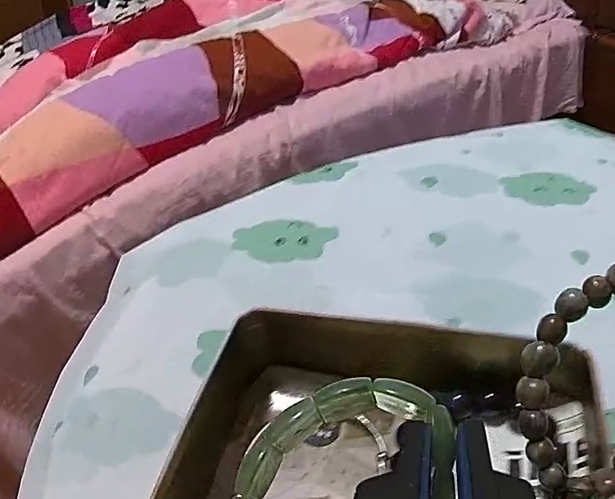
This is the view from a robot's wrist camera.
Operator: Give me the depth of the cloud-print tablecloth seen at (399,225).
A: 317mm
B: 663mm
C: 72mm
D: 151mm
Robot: A
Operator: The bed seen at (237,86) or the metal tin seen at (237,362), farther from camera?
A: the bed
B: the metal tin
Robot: A
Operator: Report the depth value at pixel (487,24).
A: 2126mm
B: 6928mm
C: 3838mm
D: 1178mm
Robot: D
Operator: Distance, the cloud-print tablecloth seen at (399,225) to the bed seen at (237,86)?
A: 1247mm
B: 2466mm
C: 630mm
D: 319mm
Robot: C
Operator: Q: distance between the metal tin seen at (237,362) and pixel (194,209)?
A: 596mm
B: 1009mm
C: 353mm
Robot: A
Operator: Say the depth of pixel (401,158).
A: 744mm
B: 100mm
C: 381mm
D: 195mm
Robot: C
